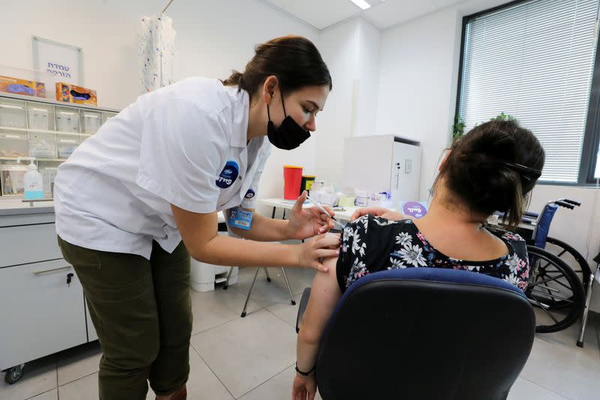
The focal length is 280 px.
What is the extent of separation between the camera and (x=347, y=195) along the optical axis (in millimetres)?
2818

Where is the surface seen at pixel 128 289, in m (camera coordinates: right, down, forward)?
(-0.46, 0.24, 0.76)

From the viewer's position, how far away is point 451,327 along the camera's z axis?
0.45 metres

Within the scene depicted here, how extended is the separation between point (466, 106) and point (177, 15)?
2.88 m

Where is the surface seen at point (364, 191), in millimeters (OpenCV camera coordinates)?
(593, -76, 2605)

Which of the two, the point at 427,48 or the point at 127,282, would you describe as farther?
the point at 427,48

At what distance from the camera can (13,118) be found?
159cm

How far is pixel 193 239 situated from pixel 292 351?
1.26 metres

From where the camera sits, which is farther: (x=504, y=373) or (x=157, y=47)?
(x=157, y=47)

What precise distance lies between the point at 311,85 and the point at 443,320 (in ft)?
2.05

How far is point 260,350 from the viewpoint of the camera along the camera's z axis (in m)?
1.63

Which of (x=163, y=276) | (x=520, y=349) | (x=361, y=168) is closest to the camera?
(x=520, y=349)

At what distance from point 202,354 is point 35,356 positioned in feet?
2.49

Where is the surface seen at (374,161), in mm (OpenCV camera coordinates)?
(716, -367, 2707)

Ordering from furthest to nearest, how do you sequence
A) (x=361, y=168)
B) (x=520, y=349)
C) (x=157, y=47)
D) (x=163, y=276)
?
1. (x=361, y=168)
2. (x=157, y=47)
3. (x=163, y=276)
4. (x=520, y=349)

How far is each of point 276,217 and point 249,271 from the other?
702mm

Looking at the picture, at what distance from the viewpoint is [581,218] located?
217 centimetres

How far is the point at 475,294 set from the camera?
43 cm

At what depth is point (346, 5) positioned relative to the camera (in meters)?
2.88

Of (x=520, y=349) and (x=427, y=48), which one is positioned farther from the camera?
(x=427, y=48)

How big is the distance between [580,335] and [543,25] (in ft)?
8.36

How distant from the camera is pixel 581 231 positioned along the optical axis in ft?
7.12

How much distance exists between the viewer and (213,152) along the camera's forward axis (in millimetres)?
658
